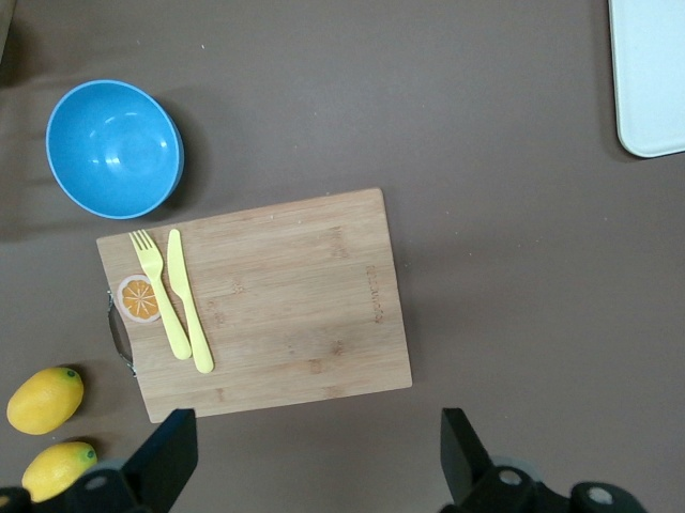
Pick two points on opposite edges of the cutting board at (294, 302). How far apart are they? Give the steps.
True size ≈ 32.1 cm
Edge pixels: (126, 329), (396, 287)
Apparent size = √((396 - 126)² + (329 - 287)²) = 273 px
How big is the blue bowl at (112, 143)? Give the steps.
True size ≈ 13.2 cm
Edge pixels: (67, 194), (157, 104)
Apparent size = √((157 - 67)² + (194 - 104)²) = 127 px
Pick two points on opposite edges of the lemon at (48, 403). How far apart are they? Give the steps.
True size ≈ 6.2 cm
Edge pixels: (27, 381), (65, 420)
Apparent size = √((65 - 27)² + (420 - 381)²) = 54 px
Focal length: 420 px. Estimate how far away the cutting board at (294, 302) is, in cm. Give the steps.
Distance = focal length × true size / apparent size = 420 × 32.1 / 273 = 49.4 cm
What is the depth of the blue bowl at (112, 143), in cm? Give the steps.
Distance = focal length × true size / apparent size = 420 × 13.2 / 127 = 43.7 cm
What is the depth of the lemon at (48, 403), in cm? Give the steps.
Distance = focal length × true size / apparent size = 420 × 6.2 / 54 = 48.2 cm
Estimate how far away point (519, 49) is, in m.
0.429
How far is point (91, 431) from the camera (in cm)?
53.2
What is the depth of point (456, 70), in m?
0.434
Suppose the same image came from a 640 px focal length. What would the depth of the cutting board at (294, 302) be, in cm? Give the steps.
Distance = focal length × true size / apparent size = 640 × 32.1 / 273 = 75.3 cm
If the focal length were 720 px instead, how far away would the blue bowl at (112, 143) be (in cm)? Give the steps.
Distance = focal length × true size / apparent size = 720 × 13.2 / 127 = 74.8 cm
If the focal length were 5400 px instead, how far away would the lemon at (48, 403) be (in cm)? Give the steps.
Distance = focal length × true size / apparent size = 5400 × 6.2 / 54 = 620.0 cm
